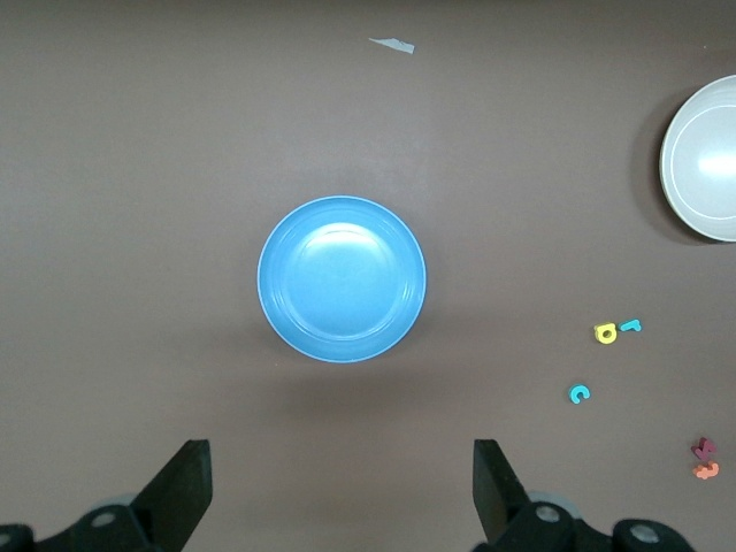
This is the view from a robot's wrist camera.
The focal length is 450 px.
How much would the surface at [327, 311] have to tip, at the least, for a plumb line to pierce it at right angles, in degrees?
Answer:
2
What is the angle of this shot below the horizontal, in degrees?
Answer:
85
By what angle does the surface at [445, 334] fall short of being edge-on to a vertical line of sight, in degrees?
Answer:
90
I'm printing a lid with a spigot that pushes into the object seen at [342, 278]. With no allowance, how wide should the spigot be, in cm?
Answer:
18.6
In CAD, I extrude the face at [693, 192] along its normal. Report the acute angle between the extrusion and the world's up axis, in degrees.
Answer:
1
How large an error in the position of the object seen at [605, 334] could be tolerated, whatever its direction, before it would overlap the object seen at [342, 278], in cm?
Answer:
22.6
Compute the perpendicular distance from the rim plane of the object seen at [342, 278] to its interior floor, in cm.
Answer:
1.7
